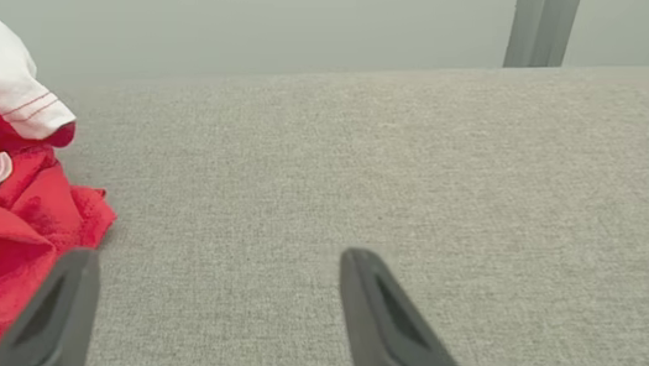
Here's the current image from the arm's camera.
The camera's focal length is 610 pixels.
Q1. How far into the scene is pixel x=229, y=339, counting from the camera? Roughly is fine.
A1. About 235 millimeters.

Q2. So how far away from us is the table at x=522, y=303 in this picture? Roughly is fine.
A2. About 260 millimeters.

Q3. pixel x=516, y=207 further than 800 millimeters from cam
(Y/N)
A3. N.

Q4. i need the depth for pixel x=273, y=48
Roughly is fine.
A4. About 770 millimeters.

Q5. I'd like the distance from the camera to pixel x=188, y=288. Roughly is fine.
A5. About 256 millimeters.

